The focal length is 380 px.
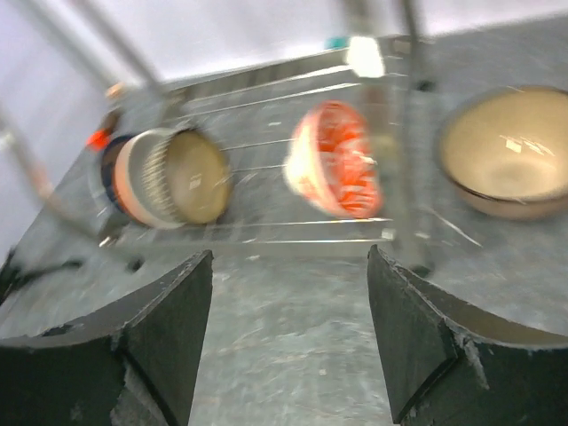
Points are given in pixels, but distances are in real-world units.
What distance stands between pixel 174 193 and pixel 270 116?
24.4 cm

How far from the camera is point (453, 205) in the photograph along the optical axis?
15.18 inches

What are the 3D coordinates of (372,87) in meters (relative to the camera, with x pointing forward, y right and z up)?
(0.235, 0.054, 0.077)

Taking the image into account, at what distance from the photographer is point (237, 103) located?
2.156ft

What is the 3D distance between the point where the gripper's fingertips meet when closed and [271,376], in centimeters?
25.8

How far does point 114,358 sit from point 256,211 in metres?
0.43

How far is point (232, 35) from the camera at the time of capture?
27.21 inches

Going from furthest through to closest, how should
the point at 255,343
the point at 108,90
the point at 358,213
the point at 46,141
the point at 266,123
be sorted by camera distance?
the point at 108,90 → the point at 46,141 → the point at 266,123 → the point at 255,343 → the point at 358,213

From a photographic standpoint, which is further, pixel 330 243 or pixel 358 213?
pixel 330 243

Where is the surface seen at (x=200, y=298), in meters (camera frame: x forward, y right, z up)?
(0.128, -0.028, -0.028)

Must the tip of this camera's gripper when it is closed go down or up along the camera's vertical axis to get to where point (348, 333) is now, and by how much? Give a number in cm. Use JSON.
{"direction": "down", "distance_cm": 9.6}

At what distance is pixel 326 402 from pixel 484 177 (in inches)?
10.07

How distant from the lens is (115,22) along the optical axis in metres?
0.75

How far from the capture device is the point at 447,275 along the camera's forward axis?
0.35 meters

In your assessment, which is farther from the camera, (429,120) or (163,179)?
(429,120)

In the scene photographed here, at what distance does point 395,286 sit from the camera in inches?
4.23

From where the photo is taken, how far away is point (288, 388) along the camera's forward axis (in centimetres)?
35.4

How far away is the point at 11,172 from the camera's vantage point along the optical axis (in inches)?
29.87

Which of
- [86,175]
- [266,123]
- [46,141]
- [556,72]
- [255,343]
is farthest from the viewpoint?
[46,141]

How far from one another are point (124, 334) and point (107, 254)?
55.9 centimetres

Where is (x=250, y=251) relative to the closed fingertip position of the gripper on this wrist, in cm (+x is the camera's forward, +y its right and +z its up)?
(31.2, -4.2, -2.9)

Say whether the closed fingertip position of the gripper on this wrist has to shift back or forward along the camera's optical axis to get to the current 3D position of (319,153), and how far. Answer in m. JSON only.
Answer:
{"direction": "forward", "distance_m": 0.183}

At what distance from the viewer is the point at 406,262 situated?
34.6cm

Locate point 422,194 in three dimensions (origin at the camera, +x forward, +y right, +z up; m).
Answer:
(0.408, 0.148, 0.020)

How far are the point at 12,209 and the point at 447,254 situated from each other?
80.0 cm

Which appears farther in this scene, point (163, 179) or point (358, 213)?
point (163, 179)

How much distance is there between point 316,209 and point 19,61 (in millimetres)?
699
